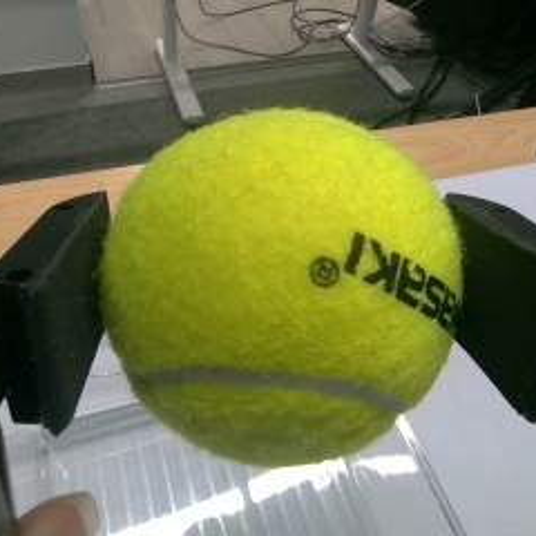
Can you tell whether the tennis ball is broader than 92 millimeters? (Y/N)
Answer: N
